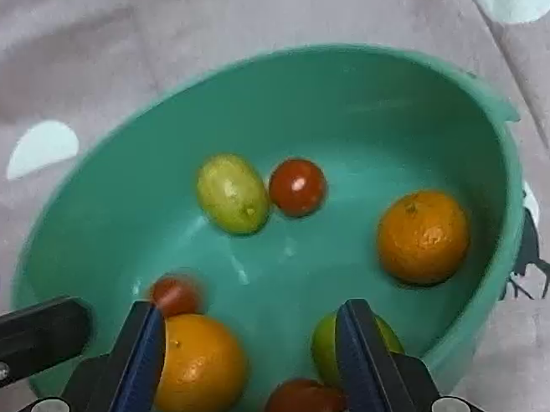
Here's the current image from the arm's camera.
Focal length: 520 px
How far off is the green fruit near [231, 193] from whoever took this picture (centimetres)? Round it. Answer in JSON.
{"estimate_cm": 27}
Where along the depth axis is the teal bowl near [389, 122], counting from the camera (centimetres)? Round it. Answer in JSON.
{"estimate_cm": 24}
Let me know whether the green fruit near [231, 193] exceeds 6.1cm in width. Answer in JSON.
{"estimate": false}
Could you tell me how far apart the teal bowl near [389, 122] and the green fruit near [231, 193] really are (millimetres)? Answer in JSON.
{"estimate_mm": 89}
